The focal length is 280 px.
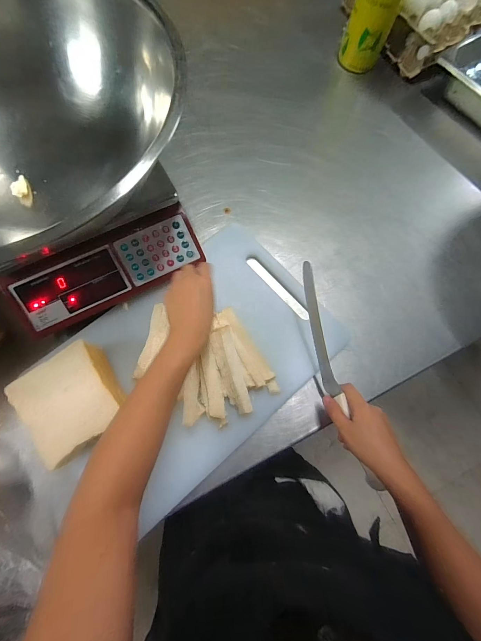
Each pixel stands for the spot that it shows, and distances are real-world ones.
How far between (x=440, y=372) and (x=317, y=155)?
1.20 metres

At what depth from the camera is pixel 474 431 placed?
127.5cm

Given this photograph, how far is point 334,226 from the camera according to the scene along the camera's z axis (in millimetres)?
548

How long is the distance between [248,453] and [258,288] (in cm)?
26.7

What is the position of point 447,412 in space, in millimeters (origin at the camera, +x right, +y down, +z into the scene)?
(951, 423, 1298)

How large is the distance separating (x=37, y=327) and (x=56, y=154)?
10.96 inches

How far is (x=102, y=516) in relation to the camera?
0.784ft

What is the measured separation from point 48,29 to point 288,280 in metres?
0.47

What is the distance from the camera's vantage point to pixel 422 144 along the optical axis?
0.61m

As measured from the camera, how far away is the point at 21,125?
427 millimetres

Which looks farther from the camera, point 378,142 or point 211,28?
point 211,28

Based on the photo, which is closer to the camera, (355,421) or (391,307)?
(355,421)

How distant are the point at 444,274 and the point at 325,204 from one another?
0.830ft

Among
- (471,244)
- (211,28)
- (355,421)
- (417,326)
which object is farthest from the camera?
(211,28)

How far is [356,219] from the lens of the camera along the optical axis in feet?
1.83

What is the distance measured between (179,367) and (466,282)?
1.727 feet

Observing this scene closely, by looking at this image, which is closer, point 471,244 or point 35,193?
point 35,193

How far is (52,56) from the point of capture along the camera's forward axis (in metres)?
0.38

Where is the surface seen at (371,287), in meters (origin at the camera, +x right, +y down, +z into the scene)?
(0.235, -0.059, 0.508)

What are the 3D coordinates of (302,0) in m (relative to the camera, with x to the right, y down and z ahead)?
(0.159, -0.826, 0.727)

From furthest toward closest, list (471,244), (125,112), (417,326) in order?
1. (471,244)
2. (417,326)
3. (125,112)

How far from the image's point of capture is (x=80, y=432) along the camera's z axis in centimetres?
36.7

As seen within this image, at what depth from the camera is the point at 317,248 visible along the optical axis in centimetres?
53.1
